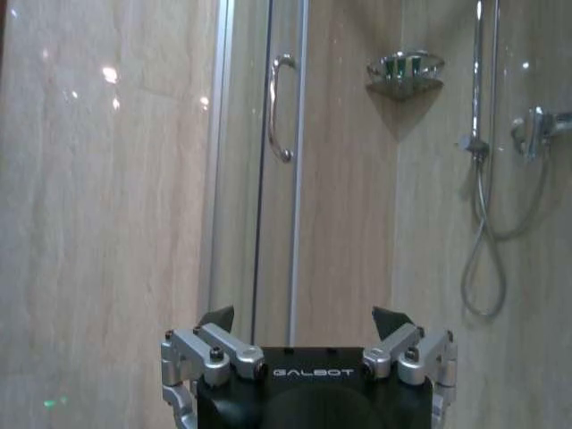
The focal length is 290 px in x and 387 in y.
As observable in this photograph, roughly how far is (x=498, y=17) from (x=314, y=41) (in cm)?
64.3

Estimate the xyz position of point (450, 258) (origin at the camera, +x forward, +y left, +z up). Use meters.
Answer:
(1.083, -0.597, -0.113)

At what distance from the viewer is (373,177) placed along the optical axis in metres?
1.273

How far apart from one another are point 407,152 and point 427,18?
17.32 inches

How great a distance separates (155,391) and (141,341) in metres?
0.119

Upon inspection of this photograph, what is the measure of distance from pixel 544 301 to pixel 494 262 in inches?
5.92

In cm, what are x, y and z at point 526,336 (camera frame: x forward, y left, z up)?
(86.6, -70.4, -26.5)

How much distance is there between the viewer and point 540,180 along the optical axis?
879 millimetres

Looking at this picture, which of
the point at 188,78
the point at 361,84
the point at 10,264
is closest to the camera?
the point at 10,264

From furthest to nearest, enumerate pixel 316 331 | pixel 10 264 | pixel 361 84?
pixel 361 84 > pixel 316 331 > pixel 10 264

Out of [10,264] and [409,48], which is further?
[409,48]

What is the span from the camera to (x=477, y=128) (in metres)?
1.026

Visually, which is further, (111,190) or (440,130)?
(440,130)

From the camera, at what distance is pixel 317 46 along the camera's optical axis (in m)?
1.146

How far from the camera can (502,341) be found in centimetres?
91.5

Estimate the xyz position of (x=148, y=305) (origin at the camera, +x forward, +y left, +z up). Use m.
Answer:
(0.858, 0.420, -0.193)

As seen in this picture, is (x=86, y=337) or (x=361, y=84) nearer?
(x=86, y=337)

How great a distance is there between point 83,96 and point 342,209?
0.907 meters

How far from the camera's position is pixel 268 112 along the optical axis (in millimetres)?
592

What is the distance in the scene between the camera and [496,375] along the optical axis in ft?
3.016

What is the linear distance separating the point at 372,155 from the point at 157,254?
0.903 m

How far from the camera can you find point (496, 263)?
3.135 ft

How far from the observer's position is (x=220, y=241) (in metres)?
0.924
